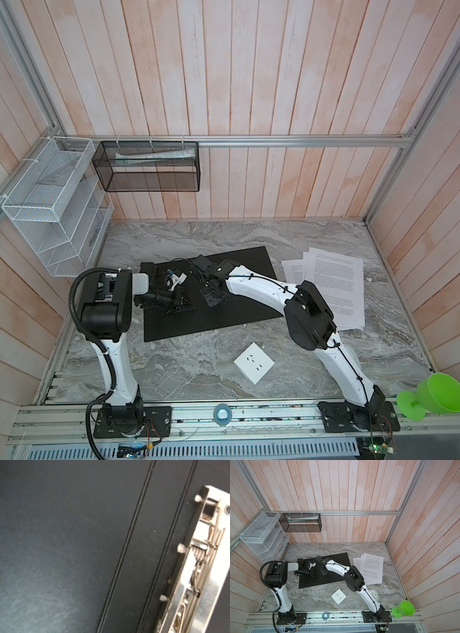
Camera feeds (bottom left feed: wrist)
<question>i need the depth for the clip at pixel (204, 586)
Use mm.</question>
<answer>91 millimetres.</answer>
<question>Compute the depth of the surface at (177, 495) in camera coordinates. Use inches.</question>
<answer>3.9 inches.</answer>
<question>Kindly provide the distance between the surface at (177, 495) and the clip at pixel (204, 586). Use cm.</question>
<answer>4.4 centimetres.</answer>
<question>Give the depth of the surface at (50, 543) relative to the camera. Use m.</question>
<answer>0.102 metres.</answer>
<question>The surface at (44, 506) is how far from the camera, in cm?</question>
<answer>10.0 centimetres.</answer>
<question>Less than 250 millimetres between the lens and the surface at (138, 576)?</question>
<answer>Yes.</answer>
